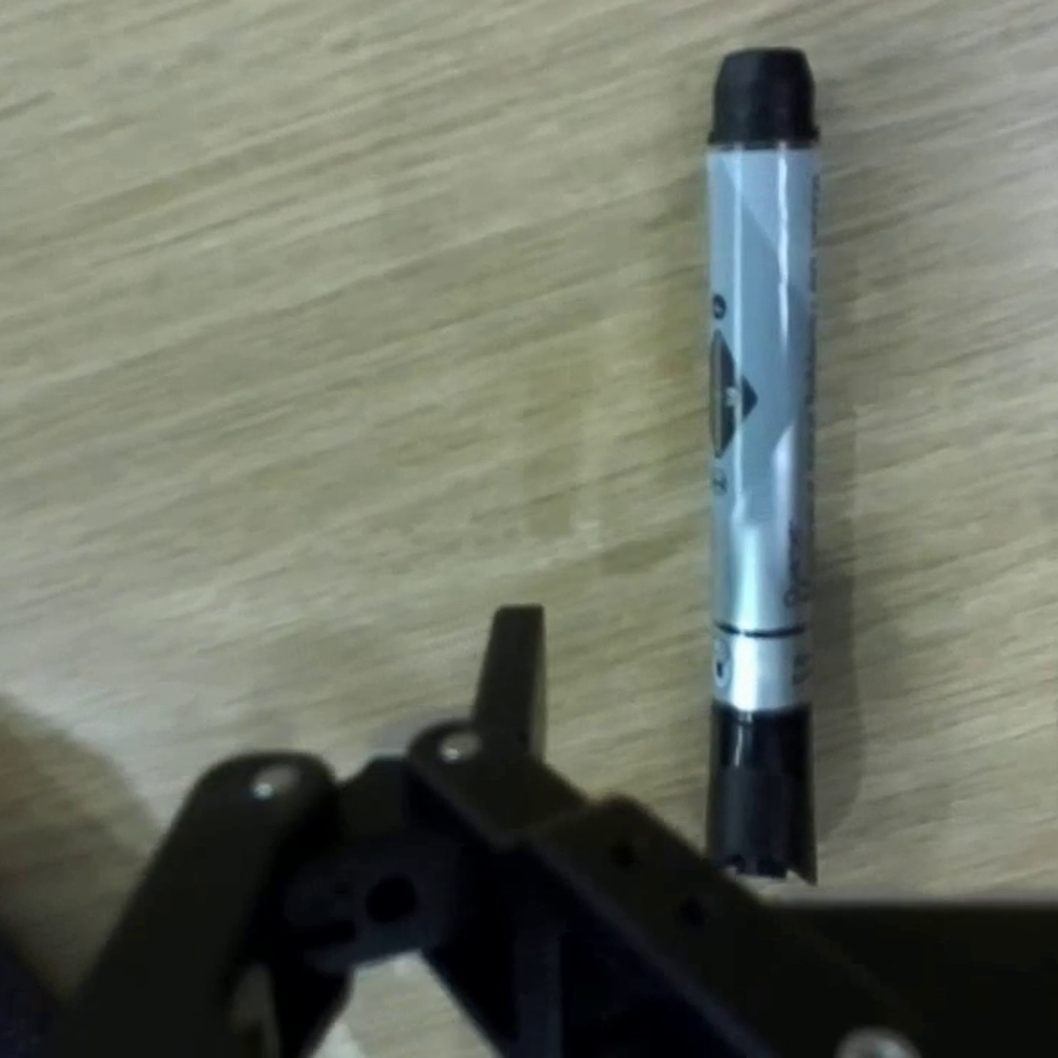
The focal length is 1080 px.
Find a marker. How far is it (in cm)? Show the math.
Location: (760, 159)
Edges: (712, 464), (812, 465)
Size in pixels = sqrt((812 - 712)**2 + (465 - 464)**2) = 100 px
Real size ~ 1.5 cm
Depth = focal length * real size / size in pixels = 1080 * 1.5 / 100 = 16.2 cm
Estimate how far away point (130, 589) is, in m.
0.179
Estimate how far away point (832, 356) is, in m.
0.171
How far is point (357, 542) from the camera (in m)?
0.178
